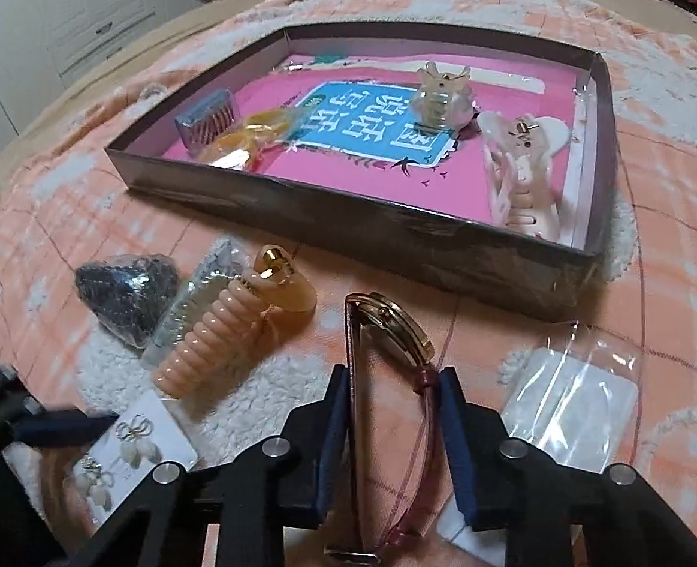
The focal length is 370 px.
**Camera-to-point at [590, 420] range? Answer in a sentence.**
I'd say 9.0 centimetres.

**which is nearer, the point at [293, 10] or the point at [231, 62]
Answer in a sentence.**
The point at [231, 62] is nearer the lens.

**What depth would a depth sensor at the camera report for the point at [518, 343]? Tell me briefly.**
Looks like 12.0 centimetres.

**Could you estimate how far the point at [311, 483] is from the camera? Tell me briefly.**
About 7.1 centimetres from the camera.

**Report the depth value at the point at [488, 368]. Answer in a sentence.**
It's roughly 11.9 centimetres from the lens.

